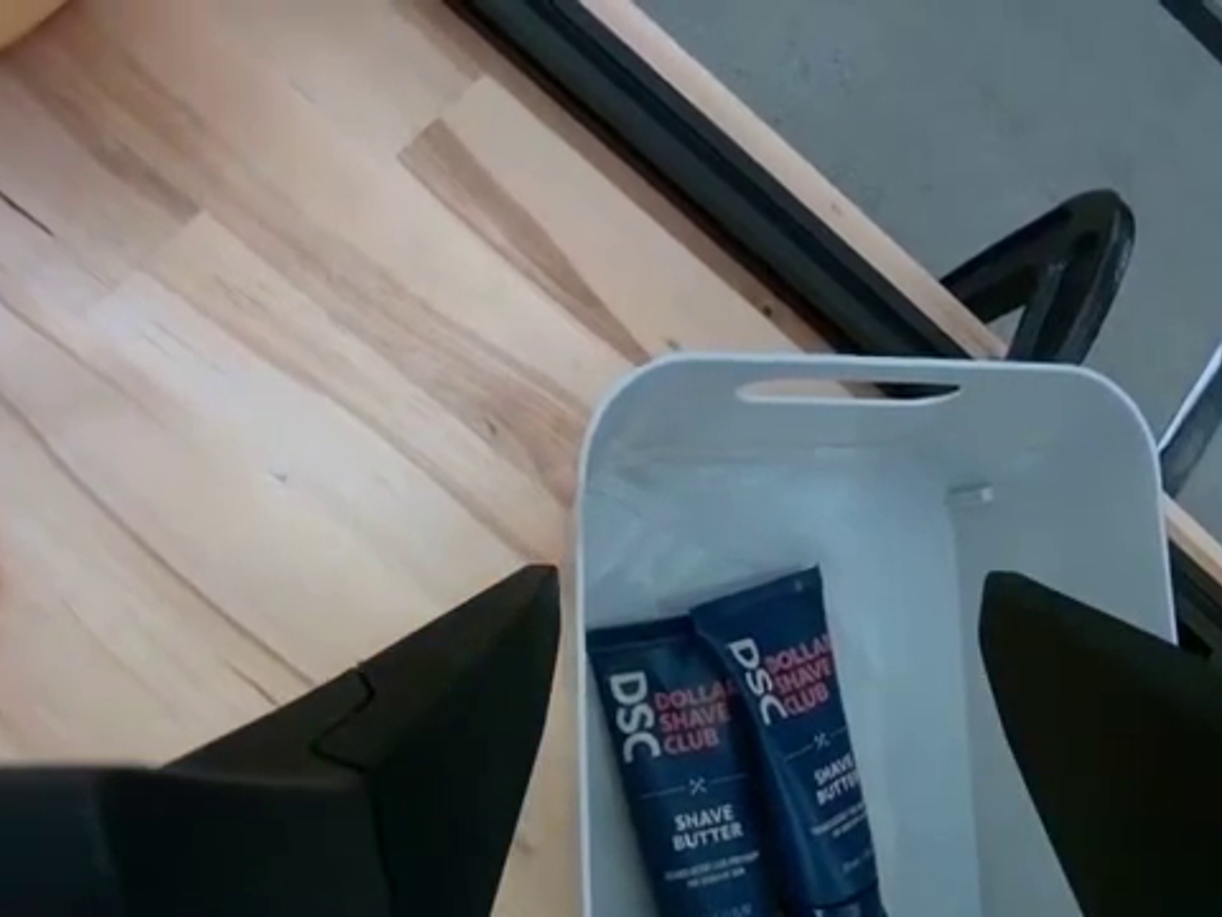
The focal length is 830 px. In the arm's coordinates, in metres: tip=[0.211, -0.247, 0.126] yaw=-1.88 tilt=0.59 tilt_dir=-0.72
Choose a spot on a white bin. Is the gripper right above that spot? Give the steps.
White bin: pixel (747, 485)
Spot straight below the gripper: (609, 609)
Error right in the picture ≈ 0.042 m
Error up in the picture ≈ 0.037 m
Picture right, in the arm's axes = (cos(yaw), sin(yaw)) = (cos(-1.88), sin(-1.88)) = (-0.304, -0.953)
Picture up, in the arm's axes = (-sin(yaw), cos(yaw)) = (0.953, -0.304)
Move = error right × picture right + error up × picture up = 0.042 × (-0.304, -0.953) + 0.037 × (0.953, -0.304) = (0.022, -0.051) m
Goal = tip + move = (0.211, -0.247) + (0.022, -0.051) = (0.233, -0.298) m
Distance to move = √(0.022² + (-0.051)²) = 0.056 m
Lined up (within 0.02 m)? 0.056 ≥ 0.02, so no
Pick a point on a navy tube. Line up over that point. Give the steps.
Navy tube: pixel (660, 683)
Spot straight below the gripper: (609, 609)
Error right in the picture ≈ 0.014 m
Error up in the picture ≈ -0.021 m
Picture right, in the arm's axes = (cos(yaw), sin(yaw)) = (cos(-1.88), sin(-1.88)) = (-0.304, -0.953)
Picture up, in the arm's axes = (-sin(yaw), cos(yaw)) = (0.953, -0.304)
Move = error right × picture right + error up × picture up = 0.014 × (-0.304, -0.953) + (-0.021) × (0.953, -0.304) = (-0.024, -0.007) m
Goal = tip + move = (0.211, -0.247) + (-0.024, -0.007) = (0.187, -0.254) m
Distance to move = √((-0.024)² + (-0.007)²) = 0.025 m
Already lined up (within 0.02 m)? 0.025 ≥ 0.02, so no
